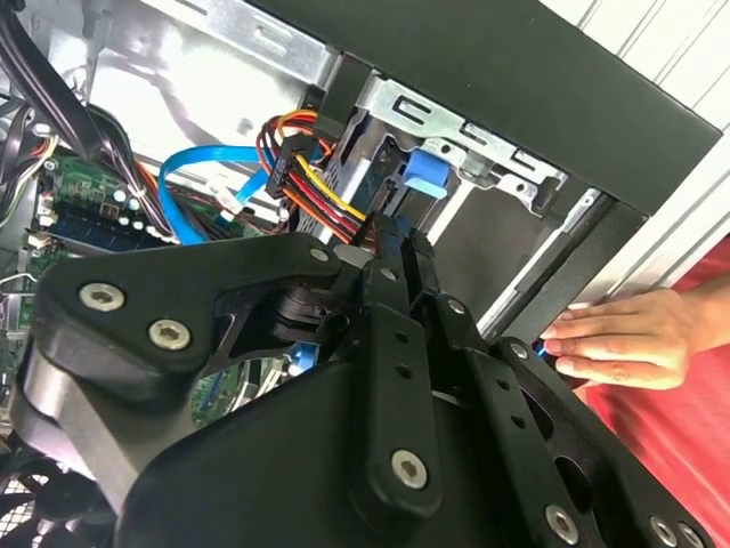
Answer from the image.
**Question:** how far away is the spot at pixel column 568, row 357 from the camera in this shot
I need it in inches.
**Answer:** 16.2 in

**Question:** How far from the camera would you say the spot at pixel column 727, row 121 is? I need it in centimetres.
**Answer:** 35.0 cm

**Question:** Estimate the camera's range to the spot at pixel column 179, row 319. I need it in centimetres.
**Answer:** 7.3 cm

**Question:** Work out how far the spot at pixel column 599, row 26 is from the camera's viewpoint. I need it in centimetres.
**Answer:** 29.5 cm

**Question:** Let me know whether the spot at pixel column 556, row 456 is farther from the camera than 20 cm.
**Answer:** no

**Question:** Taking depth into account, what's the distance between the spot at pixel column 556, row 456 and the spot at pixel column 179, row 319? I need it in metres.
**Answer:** 0.085 m

